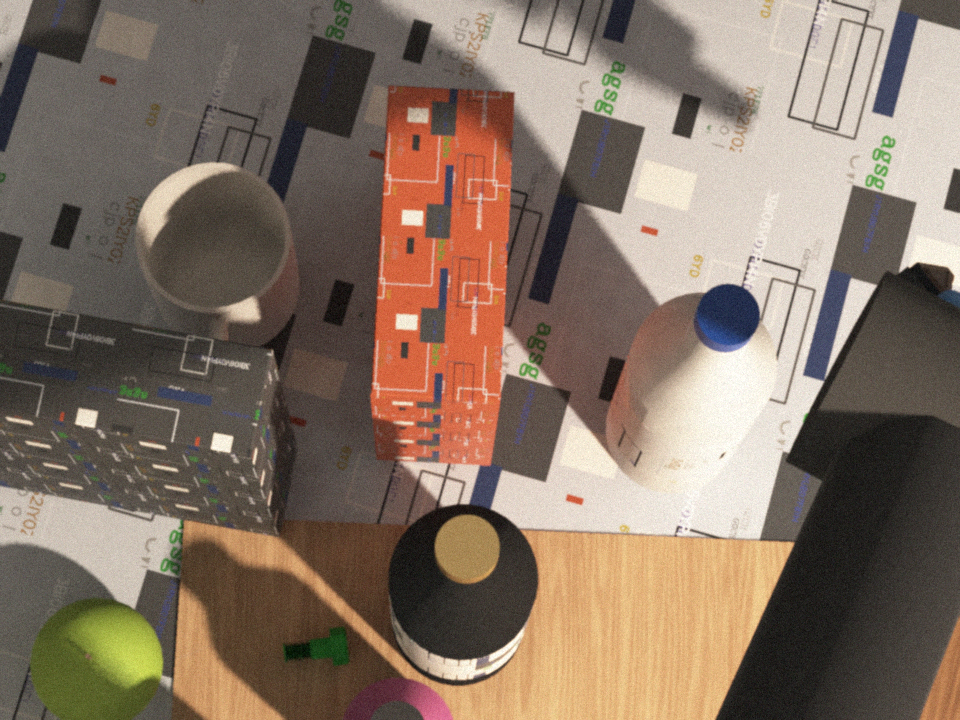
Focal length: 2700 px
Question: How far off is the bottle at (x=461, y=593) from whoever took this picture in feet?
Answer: 4 ft

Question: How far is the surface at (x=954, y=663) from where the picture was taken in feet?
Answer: 7 ft

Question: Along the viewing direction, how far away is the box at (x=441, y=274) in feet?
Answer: 5 ft

